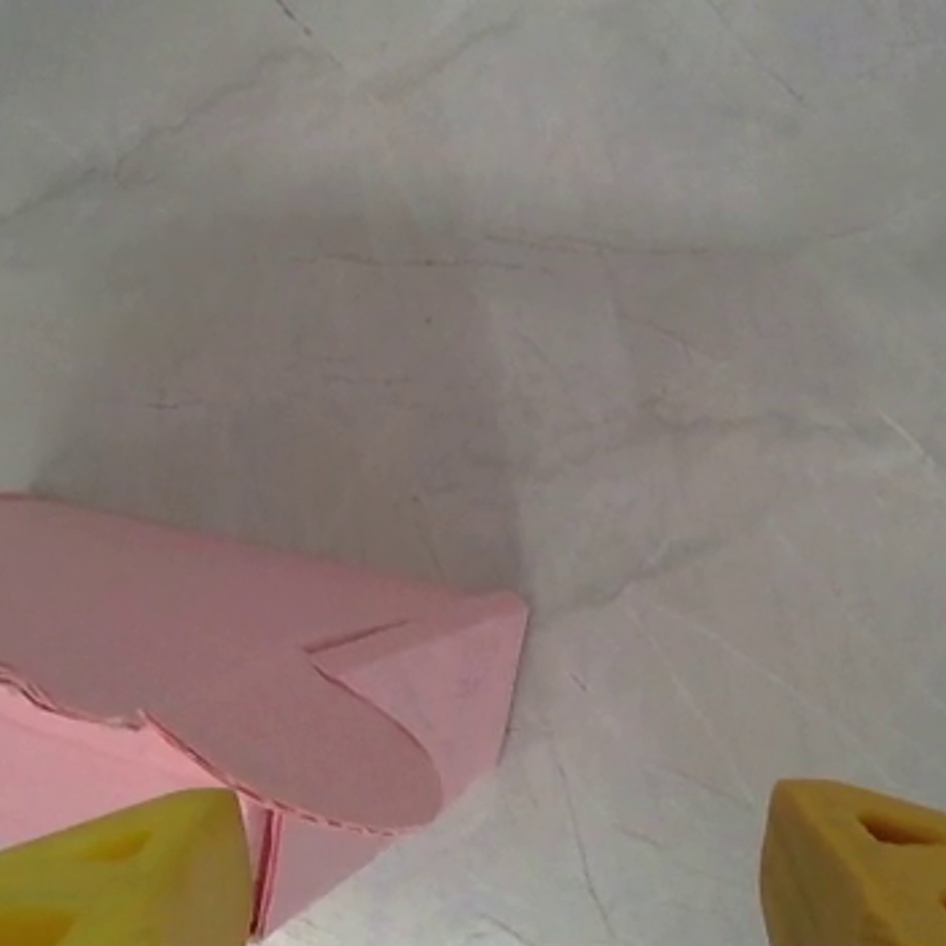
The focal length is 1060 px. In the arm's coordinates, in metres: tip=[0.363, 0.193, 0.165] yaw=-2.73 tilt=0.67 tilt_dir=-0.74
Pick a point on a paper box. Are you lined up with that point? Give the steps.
Paper box: at (17, 670)
Spot straight below the gripper: (708, 698)
Error right in the image ~ -0.069 m
Error up in the image ~ 0.014 m
Image right, in the arm's axes = (cos(yaw), sin(yaw)) = (cos(-2.73), sin(-2.73)) = (-0.916, -0.400)
Image up, in the arm's axes = (-sin(yaw), cos(yaw)) = (0.400, -0.916)
Move = error right * image right + error up * image up = -0.069 * (-0.916, -0.400) + 0.014 * (0.400, -0.916) = (0.069, 0.015) m
Target = tip + move = (0.363, 0.193) + (0.069, 0.015) = (0.432, 0.208) m
Distance to move = sqrt(0.069**2 + 0.015**2) = 0.071 m
Lined up (within 0.02 m)? 0.071 >= 0.02, so no
